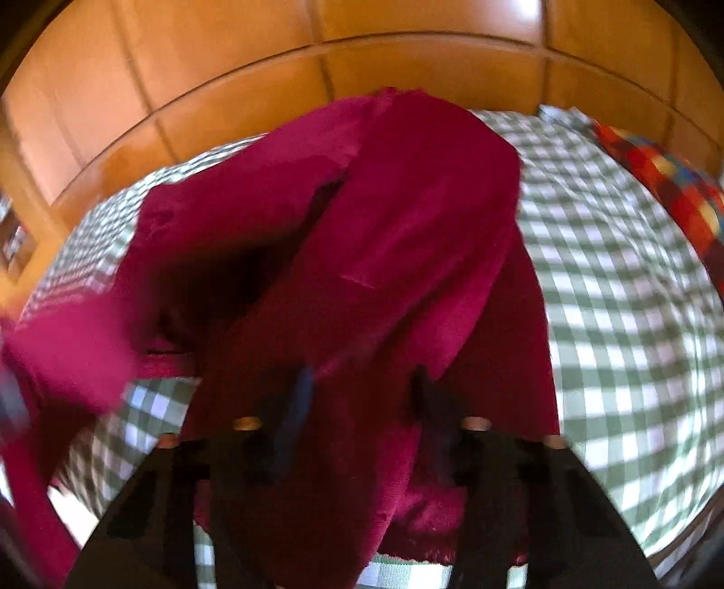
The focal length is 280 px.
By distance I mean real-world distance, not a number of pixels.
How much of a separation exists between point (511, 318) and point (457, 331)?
3.4cm

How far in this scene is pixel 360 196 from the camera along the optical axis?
18.0 centimetres

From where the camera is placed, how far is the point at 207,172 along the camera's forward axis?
0.249 metres

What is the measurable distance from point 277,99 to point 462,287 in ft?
1.631

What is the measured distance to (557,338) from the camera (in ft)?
0.449

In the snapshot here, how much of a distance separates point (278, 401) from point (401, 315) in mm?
67

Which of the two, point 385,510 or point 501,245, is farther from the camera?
point 501,245

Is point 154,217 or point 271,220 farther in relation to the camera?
point 154,217

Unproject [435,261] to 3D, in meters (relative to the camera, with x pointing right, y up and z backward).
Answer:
(0.040, 0.024, -0.148)

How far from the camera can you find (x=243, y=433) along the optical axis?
0.226 feet

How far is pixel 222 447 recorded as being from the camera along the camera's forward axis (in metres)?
0.063

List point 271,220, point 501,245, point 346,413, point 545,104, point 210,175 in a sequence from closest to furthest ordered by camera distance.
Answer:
point 346,413 < point 501,245 < point 271,220 < point 210,175 < point 545,104

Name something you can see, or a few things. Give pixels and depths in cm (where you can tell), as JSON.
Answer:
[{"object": "wooden panelled wall", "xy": [362, 59]}, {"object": "multicoloured plaid pillow", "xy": [669, 181]}, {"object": "garment", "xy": [407, 236], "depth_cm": 16.3}]

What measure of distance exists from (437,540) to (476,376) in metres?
0.074

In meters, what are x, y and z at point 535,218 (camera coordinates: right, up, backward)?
(0.150, 0.075, -0.200)

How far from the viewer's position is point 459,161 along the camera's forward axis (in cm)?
19.8

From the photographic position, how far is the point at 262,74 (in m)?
0.354

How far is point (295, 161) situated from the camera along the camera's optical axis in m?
0.204
